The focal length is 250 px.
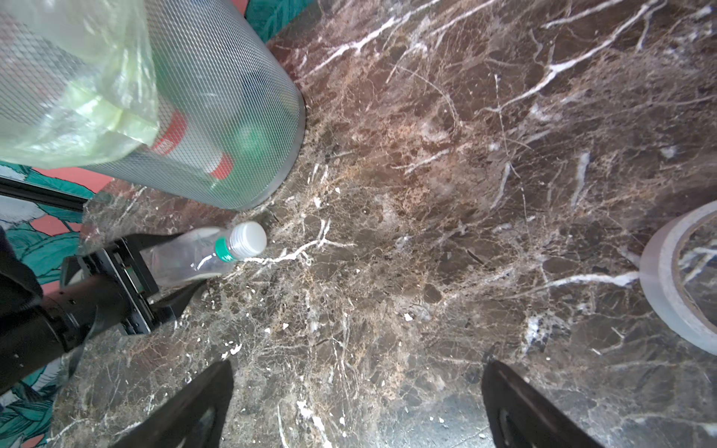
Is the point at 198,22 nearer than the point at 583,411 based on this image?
No

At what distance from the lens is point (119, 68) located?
0.172 meters

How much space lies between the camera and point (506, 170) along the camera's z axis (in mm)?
225

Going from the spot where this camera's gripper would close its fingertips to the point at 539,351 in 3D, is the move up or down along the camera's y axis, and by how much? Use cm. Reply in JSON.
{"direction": "down", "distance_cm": 3.3}

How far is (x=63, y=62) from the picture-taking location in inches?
6.11

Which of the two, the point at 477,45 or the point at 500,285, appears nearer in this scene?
the point at 500,285

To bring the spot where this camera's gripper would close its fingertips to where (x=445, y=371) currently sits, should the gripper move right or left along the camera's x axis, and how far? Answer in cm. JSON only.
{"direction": "right", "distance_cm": 7.7}

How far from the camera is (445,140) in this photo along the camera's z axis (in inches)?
10.09

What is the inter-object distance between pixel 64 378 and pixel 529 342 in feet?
2.783

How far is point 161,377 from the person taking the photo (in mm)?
383

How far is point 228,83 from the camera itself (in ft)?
0.832

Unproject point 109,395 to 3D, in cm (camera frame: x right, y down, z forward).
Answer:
(-43.0, 26.6, 43.7)

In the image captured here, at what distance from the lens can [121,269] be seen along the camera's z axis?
0.273 m

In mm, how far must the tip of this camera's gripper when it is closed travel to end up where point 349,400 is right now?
183

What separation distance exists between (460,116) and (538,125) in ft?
0.223

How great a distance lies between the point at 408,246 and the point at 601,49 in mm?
223

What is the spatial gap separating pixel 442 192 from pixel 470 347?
0.132 meters

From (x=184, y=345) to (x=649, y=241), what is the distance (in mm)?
523

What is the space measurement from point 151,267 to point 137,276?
4.1 centimetres

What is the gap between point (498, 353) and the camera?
0.654 ft

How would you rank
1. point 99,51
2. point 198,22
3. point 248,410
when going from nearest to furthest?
point 99,51
point 198,22
point 248,410

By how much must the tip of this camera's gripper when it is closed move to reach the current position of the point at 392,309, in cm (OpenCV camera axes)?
(3.6, 2.0, 15.1)

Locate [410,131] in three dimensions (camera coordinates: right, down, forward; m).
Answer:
(0.060, -0.104, 0.277)

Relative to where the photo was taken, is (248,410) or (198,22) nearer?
(198,22)

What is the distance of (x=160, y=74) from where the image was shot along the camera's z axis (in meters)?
0.207

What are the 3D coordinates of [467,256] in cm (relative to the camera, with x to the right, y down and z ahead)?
(10.0, 2.0, 22.5)

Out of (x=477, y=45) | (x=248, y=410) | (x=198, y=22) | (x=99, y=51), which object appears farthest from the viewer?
(x=248, y=410)
